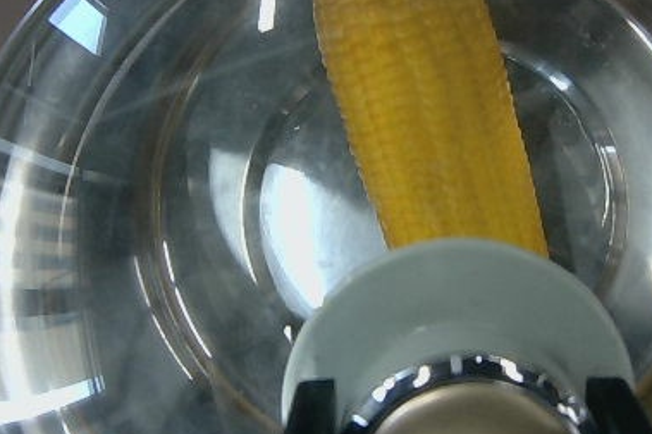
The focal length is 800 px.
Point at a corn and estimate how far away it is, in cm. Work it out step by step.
Pixel: (413, 59)
Endpoints: (346, 128), (507, 87)
Apparent size = √((507 - 346)² + (128 - 87)²) = 166 px
Real size ≈ 5.0 cm
Depth = focal length × real size / apparent size = 800 × 5.0 / 166 = 24.1 cm
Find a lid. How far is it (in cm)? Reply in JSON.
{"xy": [152, 212], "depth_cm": 24.0}
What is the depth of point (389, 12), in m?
0.22
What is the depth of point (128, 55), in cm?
19.4
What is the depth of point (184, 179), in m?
0.25
